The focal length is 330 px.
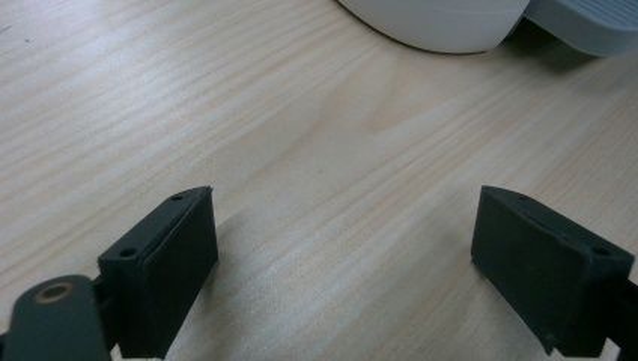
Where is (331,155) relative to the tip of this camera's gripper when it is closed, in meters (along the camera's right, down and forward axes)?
(-0.004, -0.018, 0.022)

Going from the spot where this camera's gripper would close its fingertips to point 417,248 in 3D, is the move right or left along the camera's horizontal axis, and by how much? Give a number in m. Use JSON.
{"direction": "right", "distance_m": 0.026}

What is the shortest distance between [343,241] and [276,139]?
5.2 centimetres

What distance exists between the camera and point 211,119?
14.1 cm

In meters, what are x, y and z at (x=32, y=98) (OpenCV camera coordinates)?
(-0.126, -0.036, 0.142)

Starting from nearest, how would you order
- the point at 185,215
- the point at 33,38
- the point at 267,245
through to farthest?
the point at 185,215, the point at 267,245, the point at 33,38

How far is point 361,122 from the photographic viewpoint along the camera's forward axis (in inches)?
5.67

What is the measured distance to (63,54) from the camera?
0.156 metres

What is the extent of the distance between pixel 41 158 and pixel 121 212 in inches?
1.72

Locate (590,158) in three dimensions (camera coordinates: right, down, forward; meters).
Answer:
(0.116, -0.009, 0.138)

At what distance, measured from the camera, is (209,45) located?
15.8 centimetres

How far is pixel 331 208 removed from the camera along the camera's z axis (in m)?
0.124

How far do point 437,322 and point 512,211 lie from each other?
48mm

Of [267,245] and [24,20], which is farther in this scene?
[24,20]

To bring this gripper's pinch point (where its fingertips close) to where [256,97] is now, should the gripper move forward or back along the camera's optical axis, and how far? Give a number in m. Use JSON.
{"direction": "forward", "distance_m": 0.034}

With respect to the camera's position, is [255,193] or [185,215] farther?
[255,193]

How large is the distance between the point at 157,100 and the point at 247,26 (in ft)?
0.195

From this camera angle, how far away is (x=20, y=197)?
121mm

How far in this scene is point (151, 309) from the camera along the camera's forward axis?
0.063m

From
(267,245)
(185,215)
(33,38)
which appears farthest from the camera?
(33,38)

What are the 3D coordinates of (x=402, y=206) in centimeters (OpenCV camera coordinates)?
(3.2, 1.0, 12.5)

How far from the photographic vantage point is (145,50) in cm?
15.9

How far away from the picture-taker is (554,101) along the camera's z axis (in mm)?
154

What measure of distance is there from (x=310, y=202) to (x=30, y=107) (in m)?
0.129

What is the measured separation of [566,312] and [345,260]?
6.4 centimetres

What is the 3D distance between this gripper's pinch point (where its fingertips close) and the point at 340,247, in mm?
17
